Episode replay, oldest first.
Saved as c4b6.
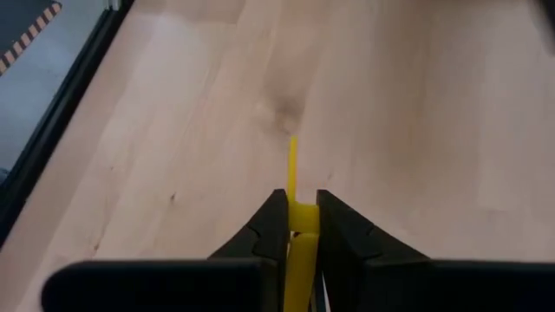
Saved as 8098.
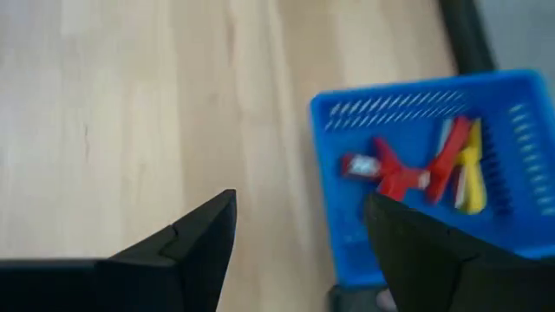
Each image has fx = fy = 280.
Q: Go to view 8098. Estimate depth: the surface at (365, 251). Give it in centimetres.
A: Approx. 19.7 centimetres
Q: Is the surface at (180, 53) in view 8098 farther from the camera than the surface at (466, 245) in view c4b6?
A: Yes
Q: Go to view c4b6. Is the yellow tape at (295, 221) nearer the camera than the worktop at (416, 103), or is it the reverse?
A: The yellow tape
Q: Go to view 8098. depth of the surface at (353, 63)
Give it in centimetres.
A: Approx. 24.1 centimetres
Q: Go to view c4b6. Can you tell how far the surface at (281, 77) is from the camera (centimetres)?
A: Approx. 26.2 centimetres
